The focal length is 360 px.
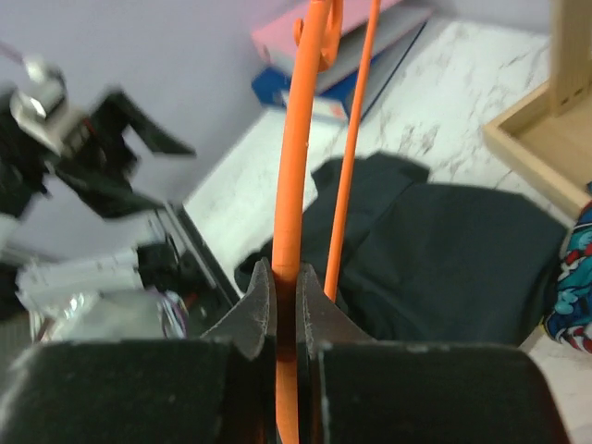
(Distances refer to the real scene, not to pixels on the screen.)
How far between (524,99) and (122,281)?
63.2 centimetres

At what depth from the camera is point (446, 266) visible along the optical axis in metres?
0.501

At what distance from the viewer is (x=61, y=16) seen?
67.6 centimetres

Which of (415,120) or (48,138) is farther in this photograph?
(415,120)

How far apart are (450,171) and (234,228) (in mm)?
446

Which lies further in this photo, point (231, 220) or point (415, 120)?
point (231, 220)

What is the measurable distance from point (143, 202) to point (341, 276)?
32.2 cm

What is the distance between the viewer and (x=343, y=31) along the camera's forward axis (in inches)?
25.72

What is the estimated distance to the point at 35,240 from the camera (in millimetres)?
880

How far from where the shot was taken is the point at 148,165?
36.62 inches

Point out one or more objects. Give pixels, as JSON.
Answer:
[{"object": "hanger", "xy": [298, 139]}]

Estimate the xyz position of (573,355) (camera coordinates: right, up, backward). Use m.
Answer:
(0.316, -0.150, -0.405)

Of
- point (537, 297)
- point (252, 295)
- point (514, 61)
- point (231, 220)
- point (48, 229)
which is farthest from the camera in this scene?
point (48, 229)

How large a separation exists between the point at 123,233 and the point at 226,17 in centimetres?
62.0

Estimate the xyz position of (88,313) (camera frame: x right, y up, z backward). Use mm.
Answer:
(-462, -202, -804)

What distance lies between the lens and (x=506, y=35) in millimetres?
632

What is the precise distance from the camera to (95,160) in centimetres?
42.6

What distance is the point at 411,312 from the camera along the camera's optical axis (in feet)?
1.638
